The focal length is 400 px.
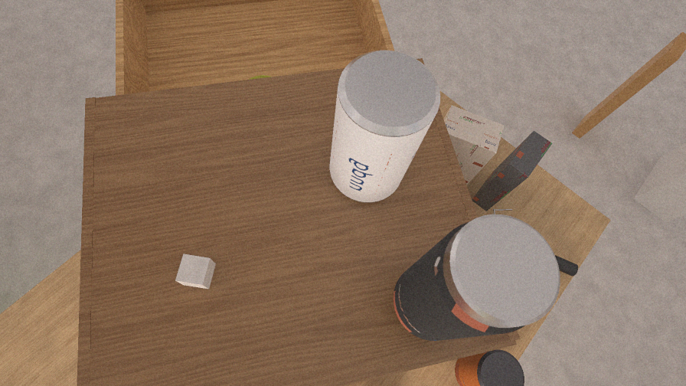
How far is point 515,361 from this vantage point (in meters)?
0.61

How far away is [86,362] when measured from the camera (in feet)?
0.94

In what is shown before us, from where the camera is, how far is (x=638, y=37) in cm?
212.8

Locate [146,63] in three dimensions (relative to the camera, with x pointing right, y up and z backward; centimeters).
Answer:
(-24.8, 16.3, -50.1)

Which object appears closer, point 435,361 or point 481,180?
point 435,361

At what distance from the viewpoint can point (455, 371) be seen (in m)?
0.70

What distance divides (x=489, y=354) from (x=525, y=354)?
1.03 m

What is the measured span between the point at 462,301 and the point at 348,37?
45.3 centimetres

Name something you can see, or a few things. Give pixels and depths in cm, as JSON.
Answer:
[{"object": "jar", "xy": [479, 281], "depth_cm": 19.0}, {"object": "box", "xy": [512, 171], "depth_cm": 68.1}, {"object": "charger", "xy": [566, 266], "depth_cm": 77.1}, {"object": "can", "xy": [380, 122], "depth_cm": 23.9}]

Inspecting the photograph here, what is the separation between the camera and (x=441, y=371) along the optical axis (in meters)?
0.70

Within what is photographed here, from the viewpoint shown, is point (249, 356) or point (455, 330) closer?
point (455, 330)

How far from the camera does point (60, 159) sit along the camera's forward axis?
63.62 inches

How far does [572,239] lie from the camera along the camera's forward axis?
81.8 cm

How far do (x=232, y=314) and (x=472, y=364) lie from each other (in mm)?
474

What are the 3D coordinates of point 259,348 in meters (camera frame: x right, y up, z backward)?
(-0.063, -0.117, -0.299)

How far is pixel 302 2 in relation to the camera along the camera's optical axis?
569 millimetres

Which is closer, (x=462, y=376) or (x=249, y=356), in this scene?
(x=249, y=356)

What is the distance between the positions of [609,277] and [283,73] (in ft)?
5.47
